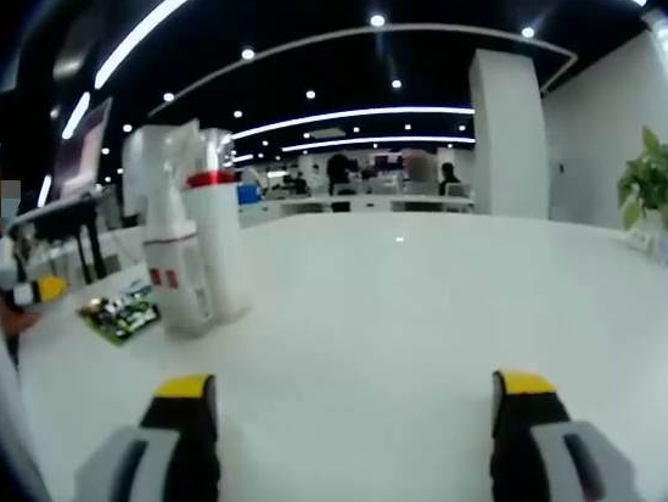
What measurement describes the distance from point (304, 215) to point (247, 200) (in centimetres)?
209.7

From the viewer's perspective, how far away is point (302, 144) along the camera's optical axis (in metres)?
5.234

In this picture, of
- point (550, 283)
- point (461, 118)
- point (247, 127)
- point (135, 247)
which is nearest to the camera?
point (550, 283)

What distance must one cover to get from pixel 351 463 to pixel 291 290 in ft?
0.733

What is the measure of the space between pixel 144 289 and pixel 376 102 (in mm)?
4758

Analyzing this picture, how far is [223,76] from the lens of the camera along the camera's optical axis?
276.5 cm

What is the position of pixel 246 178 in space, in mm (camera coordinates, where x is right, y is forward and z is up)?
(-1574, 4245, 1296)

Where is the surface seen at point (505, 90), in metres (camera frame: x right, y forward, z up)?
(1.683, 1.762, 1.673)

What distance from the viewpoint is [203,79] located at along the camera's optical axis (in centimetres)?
265.1

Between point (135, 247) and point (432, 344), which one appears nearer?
point (432, 344)

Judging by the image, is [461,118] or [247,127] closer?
[461,118]

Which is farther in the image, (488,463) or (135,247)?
(135,247)

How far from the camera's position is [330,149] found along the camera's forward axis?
521.9 centimetres

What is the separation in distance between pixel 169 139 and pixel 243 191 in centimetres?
293.3

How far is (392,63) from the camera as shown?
2697 millimetres

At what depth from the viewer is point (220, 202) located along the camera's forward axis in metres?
0.192

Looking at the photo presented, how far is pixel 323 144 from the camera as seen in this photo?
516.6 centimetres

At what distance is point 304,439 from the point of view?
0.332 feet

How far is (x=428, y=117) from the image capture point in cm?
453.4

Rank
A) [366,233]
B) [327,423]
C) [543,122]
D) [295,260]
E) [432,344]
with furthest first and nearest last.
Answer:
[543,122] → [366,233] → [295,260] → [432,344] → [327,423]

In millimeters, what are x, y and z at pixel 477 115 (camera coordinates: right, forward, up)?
(1597, 2277, 1590)

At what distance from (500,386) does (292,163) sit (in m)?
5.747

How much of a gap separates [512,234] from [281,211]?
2395 mm
